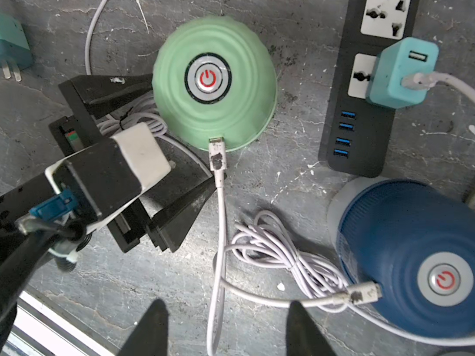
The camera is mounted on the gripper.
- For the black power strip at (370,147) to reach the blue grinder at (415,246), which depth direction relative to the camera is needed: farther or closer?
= closer
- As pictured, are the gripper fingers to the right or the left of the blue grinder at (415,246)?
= left
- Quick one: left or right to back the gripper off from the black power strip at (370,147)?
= left
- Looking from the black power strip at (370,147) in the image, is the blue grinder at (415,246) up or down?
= down
